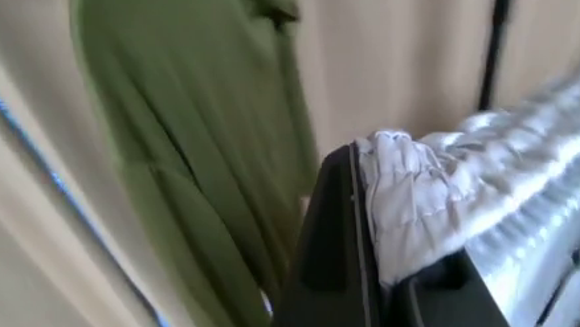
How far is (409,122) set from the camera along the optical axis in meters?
0.952

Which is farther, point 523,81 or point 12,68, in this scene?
point 523,81

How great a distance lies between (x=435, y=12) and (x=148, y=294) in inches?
31.48

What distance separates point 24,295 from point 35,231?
0.486 feet

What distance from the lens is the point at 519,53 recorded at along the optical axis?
0.971 meters

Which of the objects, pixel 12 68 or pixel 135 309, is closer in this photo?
pixel 12 68

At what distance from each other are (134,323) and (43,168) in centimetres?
41.7

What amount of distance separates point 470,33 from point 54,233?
87.5cm

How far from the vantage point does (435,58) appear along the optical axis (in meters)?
0.879

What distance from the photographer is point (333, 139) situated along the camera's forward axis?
898 mm

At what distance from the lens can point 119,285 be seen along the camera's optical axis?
2.775 feet

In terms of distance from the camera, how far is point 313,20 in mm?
742

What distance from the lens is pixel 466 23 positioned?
2.825ft

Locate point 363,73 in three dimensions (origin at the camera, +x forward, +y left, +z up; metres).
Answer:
(0.832, -0.145, 0.175)

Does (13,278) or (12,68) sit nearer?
(12,68)

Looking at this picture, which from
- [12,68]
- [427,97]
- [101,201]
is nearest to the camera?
[12,68]

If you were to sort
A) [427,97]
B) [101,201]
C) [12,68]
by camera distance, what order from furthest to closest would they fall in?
[427,97]
[101,201]
[12,68]

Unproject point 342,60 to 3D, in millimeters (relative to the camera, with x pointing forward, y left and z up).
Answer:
(802, -99, 192)

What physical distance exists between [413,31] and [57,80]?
1.993ft

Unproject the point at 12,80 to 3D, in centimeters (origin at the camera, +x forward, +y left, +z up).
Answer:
(57.2, 34.3, 10.3)

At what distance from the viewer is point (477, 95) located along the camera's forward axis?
0.996 metres

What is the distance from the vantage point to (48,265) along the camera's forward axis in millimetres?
818

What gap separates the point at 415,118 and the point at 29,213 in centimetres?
75.7
